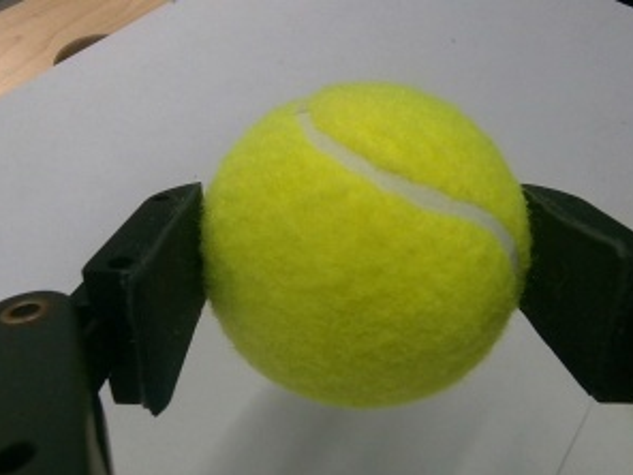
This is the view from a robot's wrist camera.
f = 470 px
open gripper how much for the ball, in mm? 55 millimetres
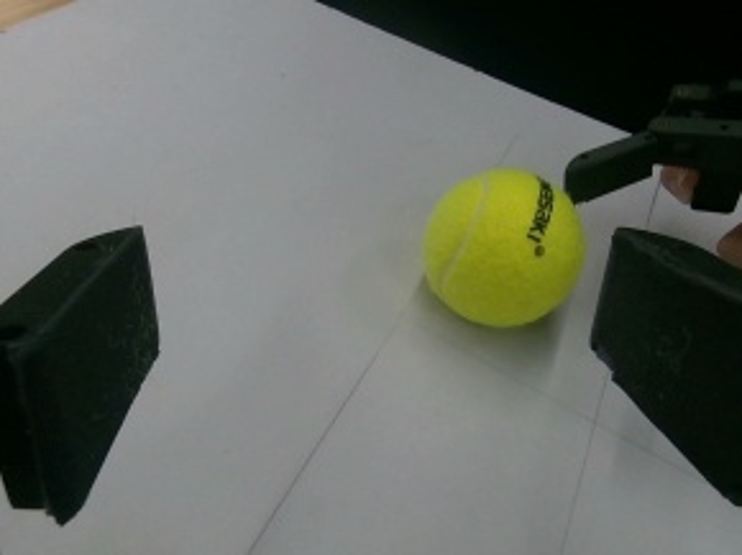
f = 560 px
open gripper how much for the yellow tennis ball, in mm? 63 millimetres
